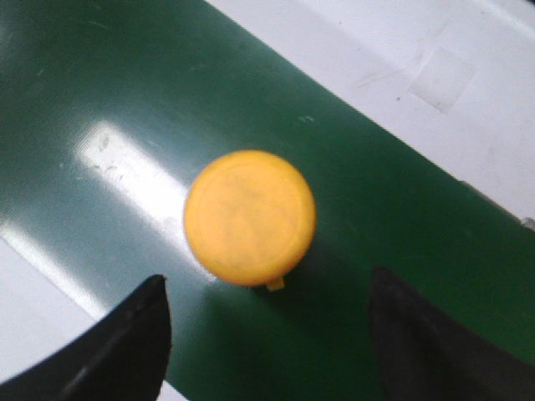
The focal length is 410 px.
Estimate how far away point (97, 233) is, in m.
0.19
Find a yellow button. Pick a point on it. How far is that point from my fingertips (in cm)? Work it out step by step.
Where the fingertips would meet: at (275, 303), depth ≈ 11.7 cm
Yellow button: at (249, 212), depth ≈ 12.0 cm
Ahead = object depth - fingertip depth = 12.0 - 11.7 = 0.3 cm
Right of the fingertips ≈ -0.7 cm
Down from the fingertips ≈ -2.6 cm
Distance = √(ahead² + right² + down²) = √(0.3² + (-0.7)² + (-2.6)²) = 2.7 cm
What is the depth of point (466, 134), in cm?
27.1
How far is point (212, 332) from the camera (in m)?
0.18
